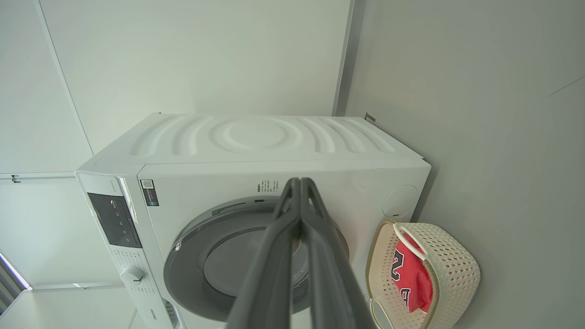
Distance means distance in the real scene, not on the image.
[request] how far pixel (138, 253) from pixel (345, 17)
Round it.
[reply] 85 cm
[request] how far pixel (80, 29) from pixel (159, 222)
Round it.
[reply] 68 cm
[request] how far pixel (333, 90) from pixel (116, 188)
Round it.
[reply] 71 cm
[request] camera to pixel (96, 79) distance pls
Round it.
[reply] 69 cm
